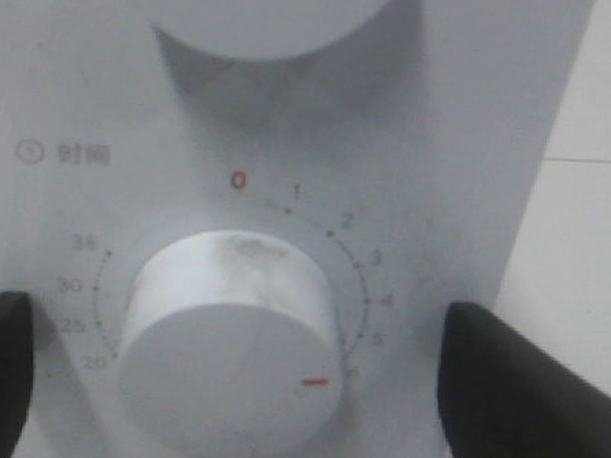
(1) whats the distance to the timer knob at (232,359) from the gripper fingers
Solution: 0.015 metres
